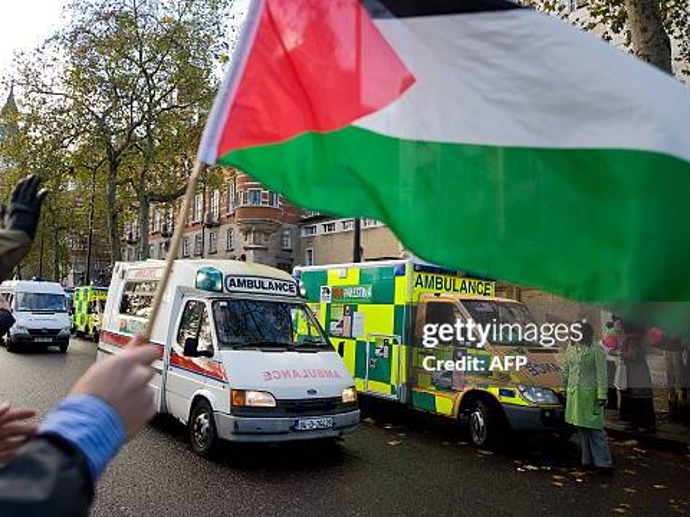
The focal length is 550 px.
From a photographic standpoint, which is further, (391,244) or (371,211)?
(391,244)

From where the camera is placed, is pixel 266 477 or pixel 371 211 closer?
pixel 371 211

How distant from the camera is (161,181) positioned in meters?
29.3

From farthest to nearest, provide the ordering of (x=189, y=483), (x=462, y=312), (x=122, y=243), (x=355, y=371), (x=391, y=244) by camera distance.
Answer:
1. (x=122, y=243)
2. (x=391, y=244)
3. (x=355, y=371)
4. (x=462, y=312)
5. (x=189, y=483)

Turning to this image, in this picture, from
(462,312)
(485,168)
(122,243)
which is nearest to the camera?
(485,168)

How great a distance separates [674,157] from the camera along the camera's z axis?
1.93m

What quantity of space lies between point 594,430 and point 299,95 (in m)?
7.01

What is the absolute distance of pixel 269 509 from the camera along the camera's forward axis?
5520mm

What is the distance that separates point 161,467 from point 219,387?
47.4 inches

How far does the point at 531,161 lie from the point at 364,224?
3192cm

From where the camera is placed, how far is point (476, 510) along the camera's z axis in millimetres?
5753

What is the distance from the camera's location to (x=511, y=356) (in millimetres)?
8467

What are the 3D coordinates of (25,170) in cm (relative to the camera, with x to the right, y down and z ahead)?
(-1484, -410, 2497)

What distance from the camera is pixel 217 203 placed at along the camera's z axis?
153 ft

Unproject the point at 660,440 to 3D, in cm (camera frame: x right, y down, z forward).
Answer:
(527, 304, 936)

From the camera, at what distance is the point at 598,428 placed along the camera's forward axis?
300 inches

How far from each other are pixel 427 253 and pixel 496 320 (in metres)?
7.40

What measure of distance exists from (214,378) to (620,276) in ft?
19.8

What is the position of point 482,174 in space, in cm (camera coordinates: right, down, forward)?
(55, -34, 222)

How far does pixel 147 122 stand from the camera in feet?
81.5

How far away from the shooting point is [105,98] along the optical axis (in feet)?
80.2

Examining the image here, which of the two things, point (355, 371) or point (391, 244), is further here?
point (391, 244)

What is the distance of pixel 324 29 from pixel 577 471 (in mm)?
7175
